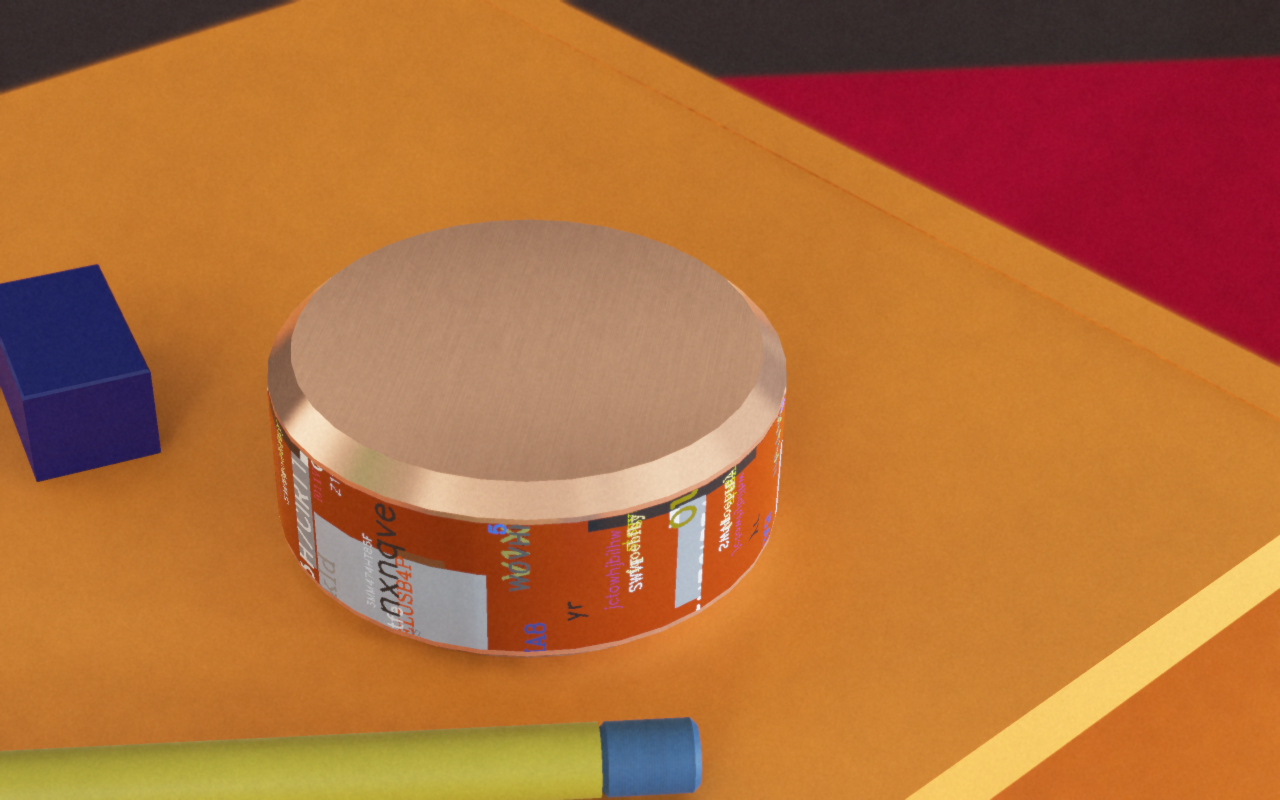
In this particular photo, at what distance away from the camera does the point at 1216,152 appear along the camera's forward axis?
9.102ft

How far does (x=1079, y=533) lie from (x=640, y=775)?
10.1 centimetres

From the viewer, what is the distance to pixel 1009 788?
1.607 ft

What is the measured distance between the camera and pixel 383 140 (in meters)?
0.469

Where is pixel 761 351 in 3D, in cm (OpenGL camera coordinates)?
(2.0, 0.8, -34.0)

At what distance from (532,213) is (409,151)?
0.039m

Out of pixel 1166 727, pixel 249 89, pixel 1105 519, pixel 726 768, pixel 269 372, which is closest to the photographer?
pixel 726 768

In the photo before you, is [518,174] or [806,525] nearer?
[806,525]

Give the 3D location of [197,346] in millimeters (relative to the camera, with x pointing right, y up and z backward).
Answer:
(-85, 10, -400)

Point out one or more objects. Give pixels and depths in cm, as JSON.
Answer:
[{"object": "block", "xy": [74, 374], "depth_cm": 35.9}]

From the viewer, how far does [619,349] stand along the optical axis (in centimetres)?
34.0

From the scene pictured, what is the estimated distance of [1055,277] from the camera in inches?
16.84

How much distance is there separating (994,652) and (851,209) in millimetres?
141

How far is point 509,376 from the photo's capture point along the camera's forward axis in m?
0.332

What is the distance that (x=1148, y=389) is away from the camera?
39.6cm

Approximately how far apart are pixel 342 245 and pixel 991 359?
13.4cm

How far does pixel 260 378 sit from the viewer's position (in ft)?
1.284

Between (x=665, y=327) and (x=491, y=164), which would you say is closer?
(x=665, y=327)
